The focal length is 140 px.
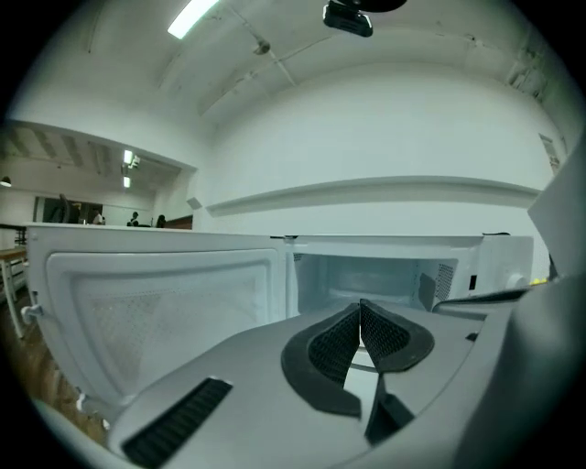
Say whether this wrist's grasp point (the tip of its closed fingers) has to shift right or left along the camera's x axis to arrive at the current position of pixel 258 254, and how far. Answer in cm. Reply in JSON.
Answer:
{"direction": "left", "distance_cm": 6.7}

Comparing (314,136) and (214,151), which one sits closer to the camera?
(314,136)

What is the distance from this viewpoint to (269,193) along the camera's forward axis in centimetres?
143.5

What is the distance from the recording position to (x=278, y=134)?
1370 millimetres

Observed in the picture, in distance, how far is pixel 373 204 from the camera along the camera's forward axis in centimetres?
106.0

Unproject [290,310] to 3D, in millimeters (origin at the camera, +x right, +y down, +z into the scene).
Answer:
(-12, 164, 272)

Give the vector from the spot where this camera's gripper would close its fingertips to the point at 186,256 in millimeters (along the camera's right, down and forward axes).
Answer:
(-128, -29, 17)

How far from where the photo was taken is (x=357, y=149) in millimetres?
989

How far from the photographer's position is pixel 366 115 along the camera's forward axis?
936 mm

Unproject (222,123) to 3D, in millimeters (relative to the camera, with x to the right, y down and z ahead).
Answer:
(-1403, -2127, 2038)

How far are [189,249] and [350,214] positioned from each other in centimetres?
119.0

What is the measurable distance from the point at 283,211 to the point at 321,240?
49.90 inches

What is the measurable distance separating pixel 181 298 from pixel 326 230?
1.197 meters

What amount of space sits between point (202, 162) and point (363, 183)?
253.6 cm

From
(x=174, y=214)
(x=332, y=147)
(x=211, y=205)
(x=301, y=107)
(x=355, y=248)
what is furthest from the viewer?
(x=174, y=214)

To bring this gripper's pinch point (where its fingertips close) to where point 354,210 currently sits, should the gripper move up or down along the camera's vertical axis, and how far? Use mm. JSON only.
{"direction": "up", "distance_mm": 261}

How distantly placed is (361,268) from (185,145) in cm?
285.3

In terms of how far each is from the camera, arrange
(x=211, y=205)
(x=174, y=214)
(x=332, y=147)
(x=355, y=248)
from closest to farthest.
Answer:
(x=355, y=248) → (x=332, y=147) → (x=211, y=205) → (x=174, y=214)

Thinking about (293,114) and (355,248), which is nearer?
(355,248)

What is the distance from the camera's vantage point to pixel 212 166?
79.44 inches

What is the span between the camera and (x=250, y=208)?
170.3cm

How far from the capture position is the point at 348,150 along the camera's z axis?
1.024 meters

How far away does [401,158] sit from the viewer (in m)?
0.833

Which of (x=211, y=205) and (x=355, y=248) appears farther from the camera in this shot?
(x=211, y=205)

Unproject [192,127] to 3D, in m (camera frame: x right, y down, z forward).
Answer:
(-1.794, -1.848, 1.701)

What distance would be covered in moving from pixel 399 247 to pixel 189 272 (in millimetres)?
281

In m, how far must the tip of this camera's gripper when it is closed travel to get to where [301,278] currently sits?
0.215
